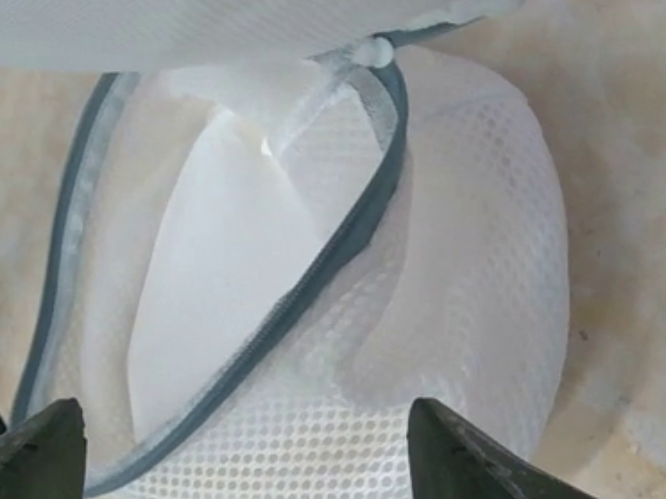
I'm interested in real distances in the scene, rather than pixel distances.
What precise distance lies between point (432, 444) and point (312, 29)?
0.248ft

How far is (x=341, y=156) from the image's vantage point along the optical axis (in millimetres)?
218

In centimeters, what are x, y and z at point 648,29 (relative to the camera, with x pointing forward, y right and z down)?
(23.7, 9.1, -6.3)

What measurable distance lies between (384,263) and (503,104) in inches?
2.43

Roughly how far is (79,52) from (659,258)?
171 millimetres

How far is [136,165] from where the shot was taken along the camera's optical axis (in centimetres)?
27.4

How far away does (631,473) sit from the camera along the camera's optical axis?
0.23m

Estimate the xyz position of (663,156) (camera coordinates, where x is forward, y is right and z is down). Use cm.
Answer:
(23.2, 9.4, -2.6)

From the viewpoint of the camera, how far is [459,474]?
0.11 m

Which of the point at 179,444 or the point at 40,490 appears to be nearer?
the point at 40,490

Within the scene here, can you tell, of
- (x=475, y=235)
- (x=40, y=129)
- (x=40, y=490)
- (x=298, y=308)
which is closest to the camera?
(x=40, y=490)

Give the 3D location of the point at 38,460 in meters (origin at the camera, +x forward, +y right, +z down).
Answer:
(0.109, -0.043, 0.031)

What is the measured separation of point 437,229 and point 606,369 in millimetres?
82

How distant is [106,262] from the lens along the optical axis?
0.27m

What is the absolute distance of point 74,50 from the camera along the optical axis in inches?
5.50

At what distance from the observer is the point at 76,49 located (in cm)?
13.9

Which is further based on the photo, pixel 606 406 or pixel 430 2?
pixel 606 406

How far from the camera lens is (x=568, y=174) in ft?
0.82

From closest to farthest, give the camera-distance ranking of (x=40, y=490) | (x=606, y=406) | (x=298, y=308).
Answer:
(x=40, y=490), (x=298, y=308), (x=606, y=406)

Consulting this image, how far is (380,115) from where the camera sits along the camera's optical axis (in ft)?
0.65

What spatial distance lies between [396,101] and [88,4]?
8.3 centimetres

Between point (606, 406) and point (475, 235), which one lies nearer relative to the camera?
point (475, 235)

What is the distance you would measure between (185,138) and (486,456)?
0.621 ft
